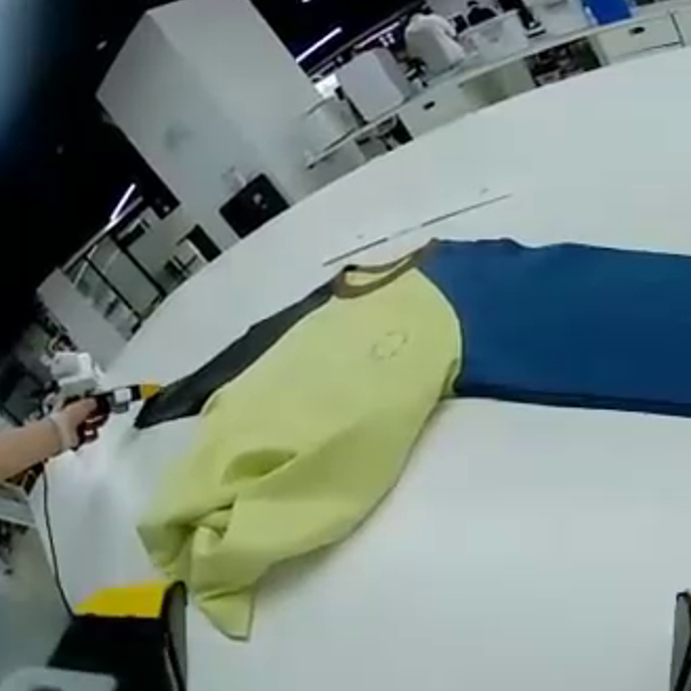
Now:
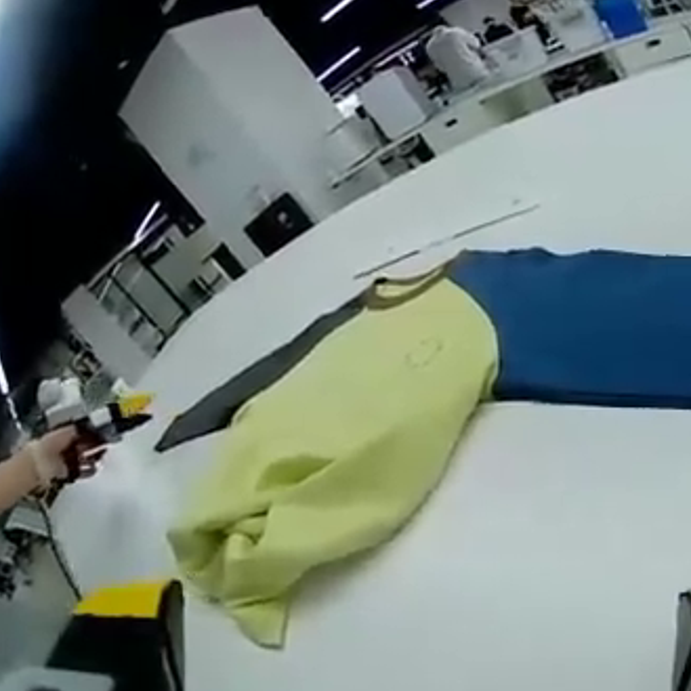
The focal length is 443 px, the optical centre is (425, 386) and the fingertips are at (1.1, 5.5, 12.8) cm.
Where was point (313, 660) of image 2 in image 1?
[282, 652]
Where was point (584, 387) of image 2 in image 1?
[549, 386]
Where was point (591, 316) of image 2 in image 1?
[557, 311]
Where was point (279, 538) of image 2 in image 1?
[243, 532]
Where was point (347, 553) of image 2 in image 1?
[311, 548]
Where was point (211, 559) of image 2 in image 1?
[179, 553]
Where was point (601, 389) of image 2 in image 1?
[567, 389]
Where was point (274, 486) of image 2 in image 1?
[239, 479]
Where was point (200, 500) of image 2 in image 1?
[169, 493]
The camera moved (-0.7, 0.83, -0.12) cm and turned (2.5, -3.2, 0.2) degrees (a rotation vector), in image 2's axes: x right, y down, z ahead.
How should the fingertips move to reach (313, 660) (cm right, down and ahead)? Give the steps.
Match in image 1: (282, 652)
Lens distortion: too large to triangulate
Depth ≈ 19.4 cm
Right of the camera ≈ -5.8 cm
Down from the camera ≈ 14.3 cm
Offset = (right, down, depth) - fingertips = (-5.8, 14.3, 19.4) - (1.1, 5.5, 12.8) = (-6.9, 8.8, 6.6) cm
Is that point where the fingertips would close? no
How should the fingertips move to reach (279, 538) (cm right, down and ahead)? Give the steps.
Match in image 1: (243, 532)
Lens distortion: too large to triangulate
Depth ≈ 23.7 cm
Right of the camera ≈ -8.5 cm
Down from the camera ≈ 8.8 cm
Offset = (right, down, depth) - fingertips = (-8.5, 8.8, 23.7) - (1.1, 5.5, 12.8) = (-9.6, 3.3, 10.9) cm
Is that point where the fingertips would close? no
